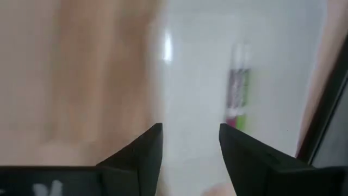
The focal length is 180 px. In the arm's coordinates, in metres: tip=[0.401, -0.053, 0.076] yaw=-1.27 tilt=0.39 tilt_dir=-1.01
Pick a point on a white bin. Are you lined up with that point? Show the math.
White bin: at (206, 66)
Where the gripper would land: (154, 96)
Error right in the picture ≈ 0.062 m
Error up in the picture ≈ 0.030 m
Picture right, in the arm's axes = (cos(yaw), sin(yaw)) = (cos(-1.27), sin(-1.27)) = (0.296, -0.955)
Picture up, in the arm's axes = (-sin(yaw), cos(yaw)) = (0.955, 0.296)
Move = error right · picture right + error up · picture up = 0.062 · (0.296, -0.955) + 0.030 · (0.955, 0.296) = (0.047, -0.050) m
Target = tip + move = (0.401, -0.053) + (0.047, -0.050) = (0.448, -0.103) m
Length of the move = √(0.047² + (-0.050)²) = 0.069 m
Lined up (within 0.02 m)? 0.069 ≥ 0.02, so no
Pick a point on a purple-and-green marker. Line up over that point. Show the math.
Purple-and-green marker: at (238, 90)
Where the gripper would land: (154, 96)
Error right in the picture ≈ 0.113 m
Error up in the picture ≈ -0.001 m
Picture right, in the arm's axes = (cos(yaw), sin(yaw)) = (cos(-1.27), sin(-1.27)) = (0.296, -0.955)
Picture up, in the arm's axes = (-sin(yaw), cos(yaw)) = (0.955, 0.296)
Move = error right · picture right + error up · picture up = 0.113 · (0.296, -0.955) + (-0.001) · (0.955, 0.296) = (0.032, -0.108) m
Target = tip + move = (0.401, -0.053) + (0.032, -0.108) = (0.433, -0.161) m
Length of the move = √(0.032² + (-0.108)²) = 0.113 m
Lined up already (within 0.02 m)? 0.113 ≥ 0.02, so no
